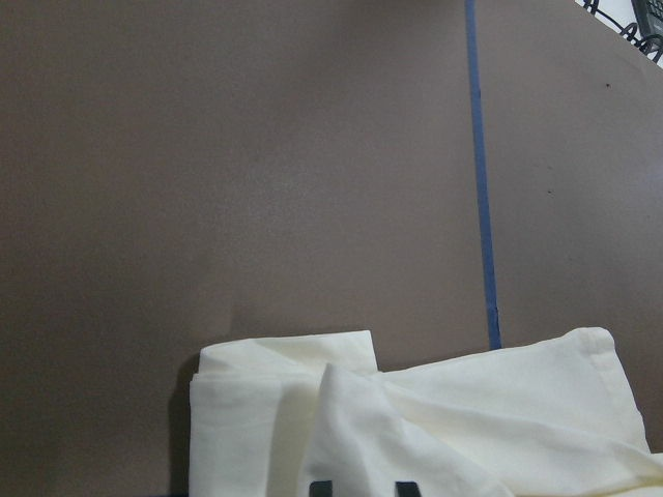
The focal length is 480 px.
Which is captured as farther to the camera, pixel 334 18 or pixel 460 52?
pixel 460 52

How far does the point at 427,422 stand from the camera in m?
0.228

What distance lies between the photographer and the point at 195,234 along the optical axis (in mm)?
197

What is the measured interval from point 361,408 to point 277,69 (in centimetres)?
16.5

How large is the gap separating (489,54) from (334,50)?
144 mm

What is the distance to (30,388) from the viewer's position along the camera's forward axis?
0.155 metres

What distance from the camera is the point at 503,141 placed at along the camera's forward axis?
332 mm

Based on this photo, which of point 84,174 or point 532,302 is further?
point 532,302

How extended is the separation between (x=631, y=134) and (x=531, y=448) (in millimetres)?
341

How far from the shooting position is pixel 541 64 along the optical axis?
1.267ft

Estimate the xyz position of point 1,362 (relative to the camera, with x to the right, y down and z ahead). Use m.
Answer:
(-0.105, 0.035, 0.152)

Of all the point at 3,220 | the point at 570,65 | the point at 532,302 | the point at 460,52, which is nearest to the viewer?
the point at 3,220

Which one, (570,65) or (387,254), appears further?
(570,65)

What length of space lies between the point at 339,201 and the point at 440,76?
0.427ft

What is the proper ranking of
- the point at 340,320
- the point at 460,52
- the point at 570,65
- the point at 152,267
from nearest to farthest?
the point at 152,267
the point at 340,320
the point at 460,52
the point at 570,65

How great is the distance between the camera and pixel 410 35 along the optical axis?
0.304m

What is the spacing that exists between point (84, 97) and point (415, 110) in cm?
18.1

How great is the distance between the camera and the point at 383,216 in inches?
10.05

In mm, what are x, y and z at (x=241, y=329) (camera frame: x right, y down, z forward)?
(-37, 32, 197)

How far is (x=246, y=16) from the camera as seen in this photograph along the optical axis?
0.780ft

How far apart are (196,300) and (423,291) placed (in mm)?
122

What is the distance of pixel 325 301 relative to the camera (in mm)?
222

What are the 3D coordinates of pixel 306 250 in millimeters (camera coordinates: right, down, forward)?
(-12, -1, 224)
